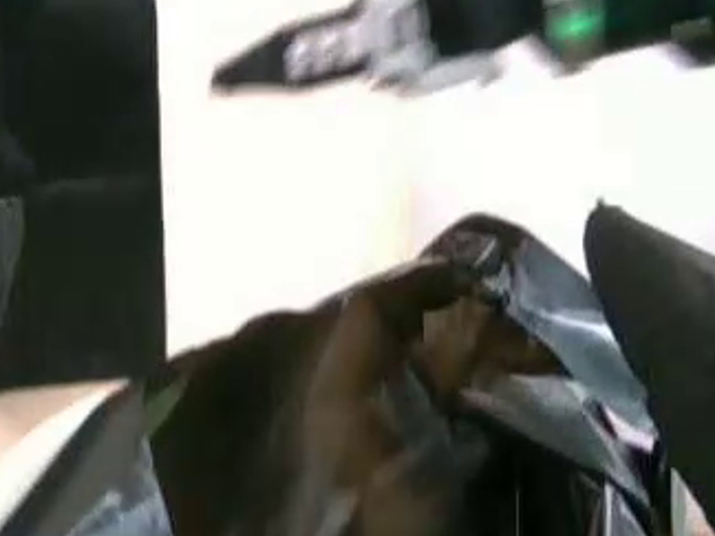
Which is closer: point (515, 369), point (45, 122)? point (515, 369)
In this photo, does point (18, 80) lie less than 9.7 inches from the point the shot was taken from? (yes/no) No
Which sits closer to the camera, point (654, 9) or point (95, 34), in this frame? point (654, 9)
Could you check if point (583, 393) is closer to the camera than 6 inches? (yes/no) No
Depth estimate for point (526, 307), please. Measure in inches. 13.4
